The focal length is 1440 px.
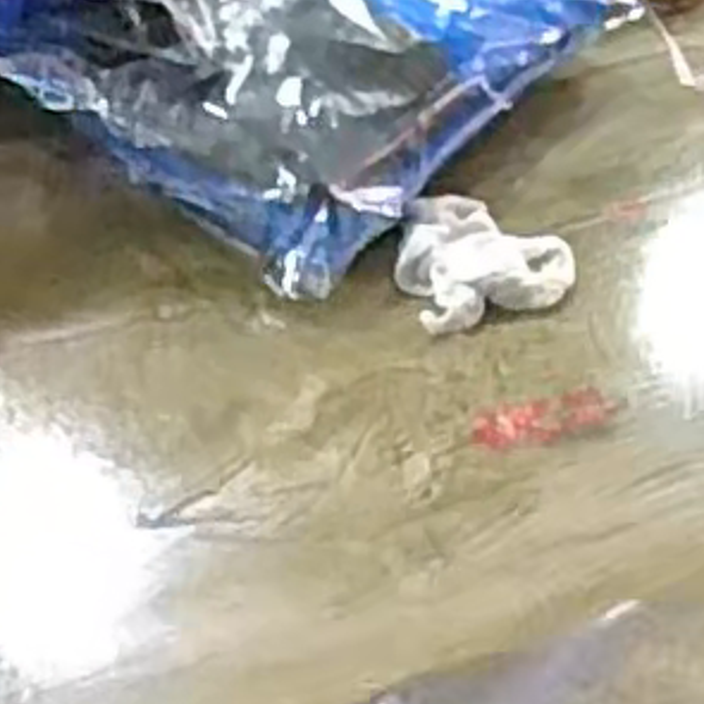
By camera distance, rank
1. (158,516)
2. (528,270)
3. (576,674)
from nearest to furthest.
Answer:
(576,674) → (158,516) → (528,270)

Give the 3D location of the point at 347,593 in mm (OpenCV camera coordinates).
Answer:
(-2, 100, 607)

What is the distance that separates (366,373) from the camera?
0.697m

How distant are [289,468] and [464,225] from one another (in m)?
0.182

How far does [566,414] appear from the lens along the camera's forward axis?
2.224 feet

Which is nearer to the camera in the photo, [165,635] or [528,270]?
[165,635]

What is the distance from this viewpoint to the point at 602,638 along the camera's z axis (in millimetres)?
586

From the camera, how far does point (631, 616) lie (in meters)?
0.593

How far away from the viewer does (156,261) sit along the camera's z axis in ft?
2.462

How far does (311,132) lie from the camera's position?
0.705 meters

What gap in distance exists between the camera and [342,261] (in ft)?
2.368

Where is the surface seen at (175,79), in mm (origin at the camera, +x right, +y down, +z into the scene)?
(-91, -141, 748)

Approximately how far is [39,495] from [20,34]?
0.257 m

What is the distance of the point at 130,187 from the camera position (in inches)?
30.93

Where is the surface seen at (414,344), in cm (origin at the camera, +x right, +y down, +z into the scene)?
(3.1, -0.4, 70.8)

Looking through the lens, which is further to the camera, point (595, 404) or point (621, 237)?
point (621, 237)

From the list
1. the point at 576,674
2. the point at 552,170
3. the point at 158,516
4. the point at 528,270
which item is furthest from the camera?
the point at 552,170

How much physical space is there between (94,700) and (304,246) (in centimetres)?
24.6

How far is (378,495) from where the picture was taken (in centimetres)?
64.6

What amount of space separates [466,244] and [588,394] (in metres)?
0.111

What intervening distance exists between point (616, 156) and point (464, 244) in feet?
0.485

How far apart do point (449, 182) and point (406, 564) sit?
0.928 feet

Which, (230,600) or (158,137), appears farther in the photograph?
(158,137)
